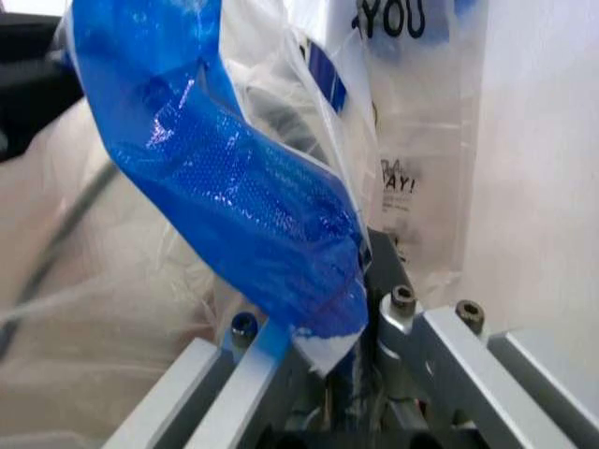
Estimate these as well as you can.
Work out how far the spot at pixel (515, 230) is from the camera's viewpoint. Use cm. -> 32.9 cm
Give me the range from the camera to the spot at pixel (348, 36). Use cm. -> 26.4 cm
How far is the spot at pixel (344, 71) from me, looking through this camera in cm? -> 26.2 cm
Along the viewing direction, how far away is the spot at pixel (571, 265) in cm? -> 31.4 cm
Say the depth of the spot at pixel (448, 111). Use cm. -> 30.3 cm
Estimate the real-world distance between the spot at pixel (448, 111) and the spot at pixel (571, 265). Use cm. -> 17.9 cm
